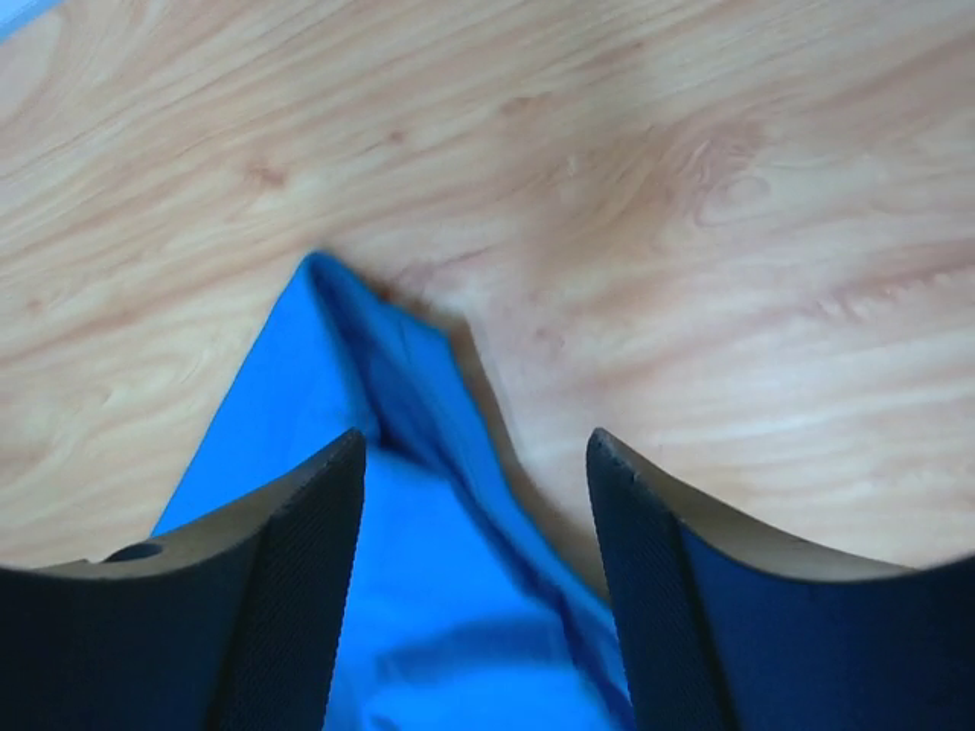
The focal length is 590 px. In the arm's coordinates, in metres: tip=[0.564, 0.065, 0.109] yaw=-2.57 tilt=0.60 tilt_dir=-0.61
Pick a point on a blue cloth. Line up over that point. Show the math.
Blue cloth: at (473, 632)
Where the gripper would land: (533, 349)
Gap right in the image ≈ -0.023 m
Gap up in the image ≈ -0.136 m
Image right, in the arm's axes = (cos(yaw), sin(yaw)) = (cos(-2.57), sin(-2.57)) = (-0.841, -0.541)
Image up, in the arm's axes = (-sin(yaw), cos(yaw)) = (0.541, -0.841)
Move = gap right × image right + gap up × image up = -0.023 × (-0.841, -0.541) + (-0.136) × (0.541, -0.841) = (-0.054, 0.127) m
New position = tip + move = (0.564, 0.065) + (-0.054, 0.127) = (0.510, 0.192) m
Distance to move = √((-0.054)² + 0.127²) = 0.138 m
Lined up before the move (within 0.02 m)? 0.138 ≥ 0.02, so no
